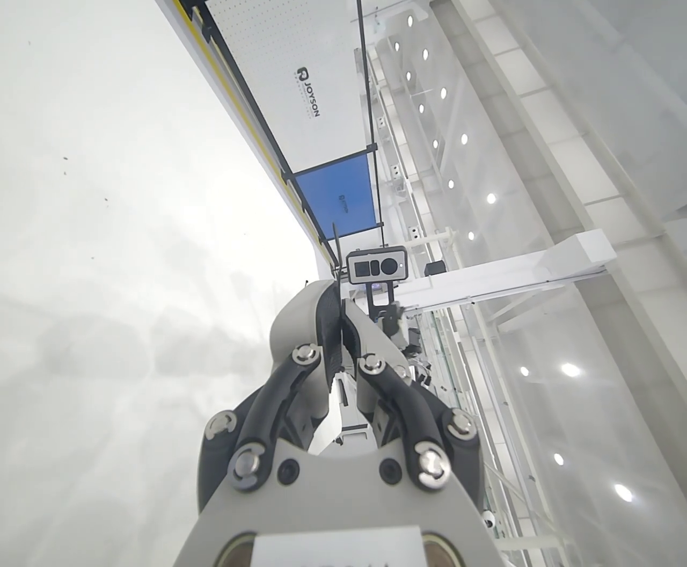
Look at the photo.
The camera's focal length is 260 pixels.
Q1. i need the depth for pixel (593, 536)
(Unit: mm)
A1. Pixel (593, 536) sits about 3260 mm away.

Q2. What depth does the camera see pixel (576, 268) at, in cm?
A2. Roughly 314.8 cm from the viewpoint.

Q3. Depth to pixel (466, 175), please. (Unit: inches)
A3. That's 189.4 in.

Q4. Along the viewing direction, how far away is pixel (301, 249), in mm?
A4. Roughly 669 mm.

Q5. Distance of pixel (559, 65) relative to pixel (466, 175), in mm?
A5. 1861 mm or so.

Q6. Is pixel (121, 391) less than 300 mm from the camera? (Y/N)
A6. Y

